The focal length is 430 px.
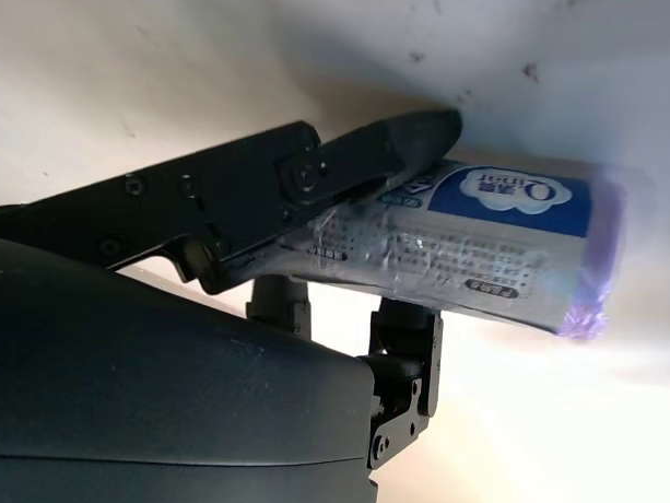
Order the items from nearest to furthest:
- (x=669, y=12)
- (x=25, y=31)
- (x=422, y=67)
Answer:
(x=669, y=12) → (x=422, y=67) → (x=25, y=31)

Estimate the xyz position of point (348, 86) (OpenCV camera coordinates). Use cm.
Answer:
(0.4, -5.0, 13.1)

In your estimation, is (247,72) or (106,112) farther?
(106,112)

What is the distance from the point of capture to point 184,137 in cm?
18.6

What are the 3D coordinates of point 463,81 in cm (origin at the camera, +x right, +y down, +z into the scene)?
(3.5, -4.6, 11.5)

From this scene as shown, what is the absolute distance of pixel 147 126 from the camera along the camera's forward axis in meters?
0.19

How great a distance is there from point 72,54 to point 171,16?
0.06 m

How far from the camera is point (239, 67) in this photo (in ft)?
0.47

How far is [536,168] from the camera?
13.0 cm

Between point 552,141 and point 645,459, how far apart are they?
30.5cm

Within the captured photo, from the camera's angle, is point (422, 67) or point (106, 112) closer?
point (422, 67)

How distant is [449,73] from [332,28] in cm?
3.4

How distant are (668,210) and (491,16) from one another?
0.08 metres

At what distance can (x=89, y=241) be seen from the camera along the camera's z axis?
71 mm

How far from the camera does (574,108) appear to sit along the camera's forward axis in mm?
109

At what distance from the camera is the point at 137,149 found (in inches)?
8.25

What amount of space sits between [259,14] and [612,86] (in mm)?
95

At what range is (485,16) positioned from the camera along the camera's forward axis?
0.321ft

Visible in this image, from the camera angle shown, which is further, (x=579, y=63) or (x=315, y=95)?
(x=315, y=95)

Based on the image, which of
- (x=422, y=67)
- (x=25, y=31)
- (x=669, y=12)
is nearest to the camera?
(x=669, y=12)

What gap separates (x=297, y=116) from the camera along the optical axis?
150mm

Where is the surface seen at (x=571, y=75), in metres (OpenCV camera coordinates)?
(0.057, -0.042, 0.102)

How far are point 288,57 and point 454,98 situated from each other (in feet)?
0.17
